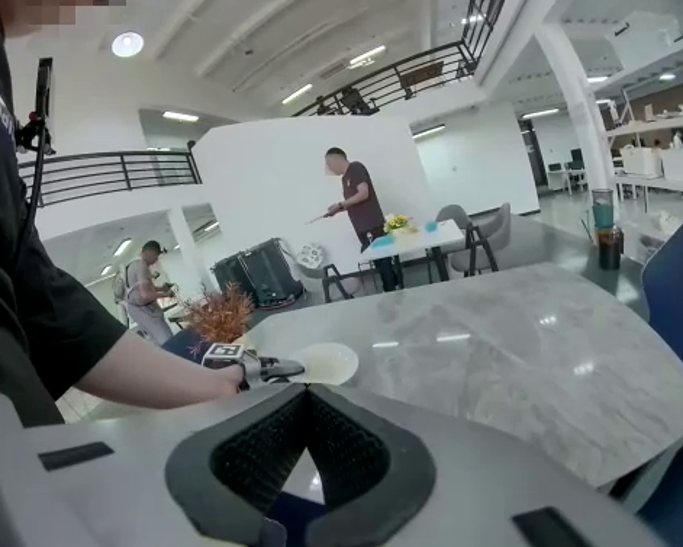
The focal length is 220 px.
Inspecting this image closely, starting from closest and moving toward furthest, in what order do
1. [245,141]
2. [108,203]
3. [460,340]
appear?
[460,340] → [108,203] → [245,141]

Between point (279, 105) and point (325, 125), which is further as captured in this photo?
point (279, 105)

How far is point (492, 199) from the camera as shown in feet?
15.260

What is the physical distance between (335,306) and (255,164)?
366.1 cm

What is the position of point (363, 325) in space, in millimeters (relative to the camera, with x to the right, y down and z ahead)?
(67, 156, 652)

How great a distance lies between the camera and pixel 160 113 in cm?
366.4

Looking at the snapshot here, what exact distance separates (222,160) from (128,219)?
82.88 inches

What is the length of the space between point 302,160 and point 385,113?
7.229 ft

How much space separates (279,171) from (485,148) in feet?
15.135

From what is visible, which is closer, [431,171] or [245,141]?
[245,141]

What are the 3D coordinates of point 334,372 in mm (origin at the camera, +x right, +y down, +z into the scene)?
(-11, 195, 411)

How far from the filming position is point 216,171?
3.762 m

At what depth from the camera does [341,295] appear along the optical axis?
1936 millimetres

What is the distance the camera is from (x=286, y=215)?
11.892 ft

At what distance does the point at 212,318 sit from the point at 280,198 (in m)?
3.394

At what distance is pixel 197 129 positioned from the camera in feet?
15.700

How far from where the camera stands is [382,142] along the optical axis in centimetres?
287.1

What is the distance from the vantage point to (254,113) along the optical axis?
595.6 centimetres

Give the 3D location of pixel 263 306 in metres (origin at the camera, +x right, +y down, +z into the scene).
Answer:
(-1.352, 0.584, 3.612)

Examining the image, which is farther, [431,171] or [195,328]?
[431,171]

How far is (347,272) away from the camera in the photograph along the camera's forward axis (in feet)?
11.826

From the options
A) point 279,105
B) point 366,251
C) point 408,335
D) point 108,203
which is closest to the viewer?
point 408,335

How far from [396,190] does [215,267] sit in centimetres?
334.8
